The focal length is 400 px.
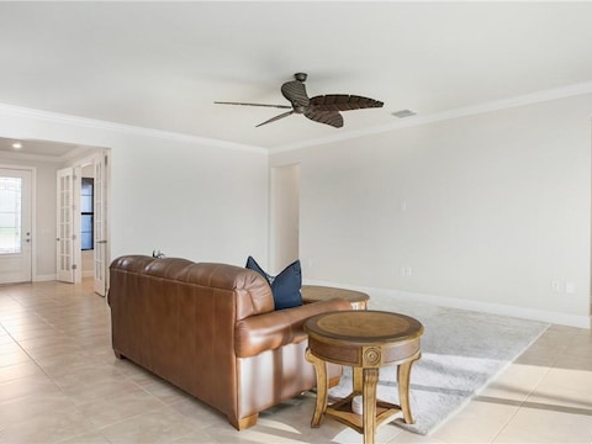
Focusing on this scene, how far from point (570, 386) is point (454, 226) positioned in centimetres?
280

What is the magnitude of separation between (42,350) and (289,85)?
331cm

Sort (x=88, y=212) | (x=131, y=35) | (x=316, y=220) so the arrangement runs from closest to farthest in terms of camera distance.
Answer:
1. (x=131, y=35)
2. (x=316, y=220)
3. (x=88, y=212)

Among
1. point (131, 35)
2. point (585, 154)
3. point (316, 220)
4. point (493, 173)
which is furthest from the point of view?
point (316, 220)

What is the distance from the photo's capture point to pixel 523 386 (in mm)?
2730

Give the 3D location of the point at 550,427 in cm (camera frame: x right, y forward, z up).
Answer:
(146, 218, -117)

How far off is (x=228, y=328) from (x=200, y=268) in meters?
0.47

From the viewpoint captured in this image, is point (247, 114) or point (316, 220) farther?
point (316, 220)

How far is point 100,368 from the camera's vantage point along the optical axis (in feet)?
10.7

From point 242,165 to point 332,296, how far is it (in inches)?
190

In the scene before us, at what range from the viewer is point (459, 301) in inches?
203

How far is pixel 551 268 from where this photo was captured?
4372mm

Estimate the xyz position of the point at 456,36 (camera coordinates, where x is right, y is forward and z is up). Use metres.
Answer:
(1.30, 3.11, 1.49)

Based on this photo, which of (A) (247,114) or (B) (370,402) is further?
(A) (247,114)

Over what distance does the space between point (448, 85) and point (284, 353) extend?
3.42 metres

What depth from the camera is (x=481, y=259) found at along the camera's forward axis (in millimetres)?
4974

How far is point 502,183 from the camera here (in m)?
4.78

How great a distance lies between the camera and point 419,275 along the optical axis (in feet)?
18.5

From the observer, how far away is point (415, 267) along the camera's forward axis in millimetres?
5697

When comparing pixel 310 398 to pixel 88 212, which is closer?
pixel 310 398

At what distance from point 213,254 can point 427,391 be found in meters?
5.19

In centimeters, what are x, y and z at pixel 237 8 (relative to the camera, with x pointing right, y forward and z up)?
(-40, 278, 148)

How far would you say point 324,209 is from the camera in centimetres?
704
